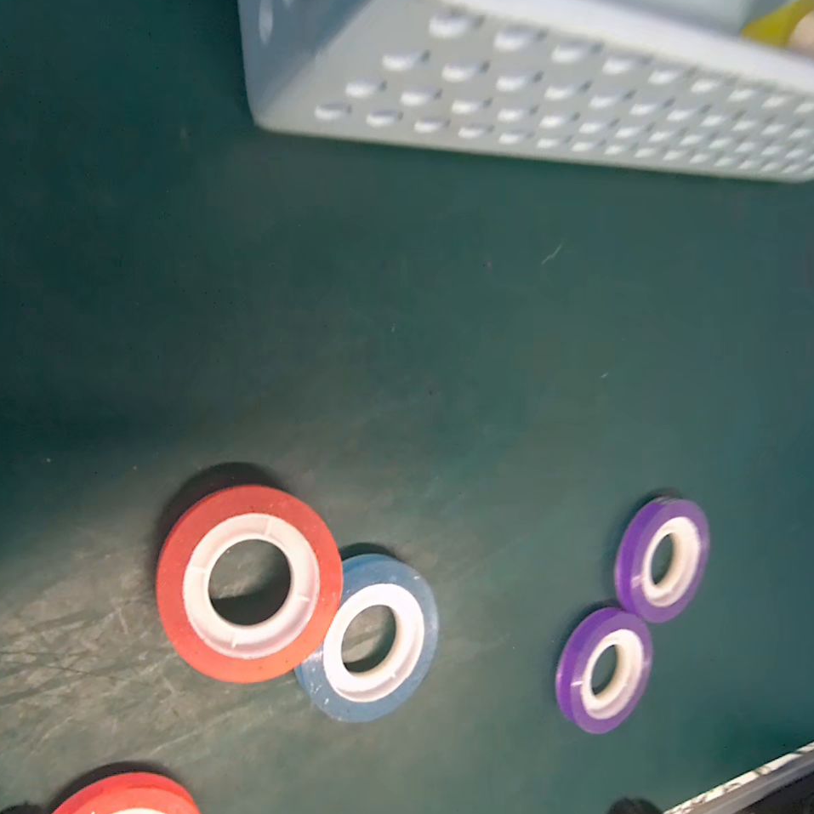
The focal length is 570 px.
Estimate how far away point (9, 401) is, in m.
0.137
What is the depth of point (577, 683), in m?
0.247
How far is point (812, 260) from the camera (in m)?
0.282
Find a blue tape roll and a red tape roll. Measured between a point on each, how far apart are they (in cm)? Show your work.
Blue tape roll: pixel (351, 697), depth ≈ 19.3 cm
Red tape roll: pixel (226, 651), depth ≈ 16.5 cm
Difference in the image plane ≈ 4.3 cm
Depth difference = 19.3 − 16.5 = 2.8 cm
Distance = √(difference in the image plane² + depth difference²) = √(4.3² + 2.8²) = 5.1 cm
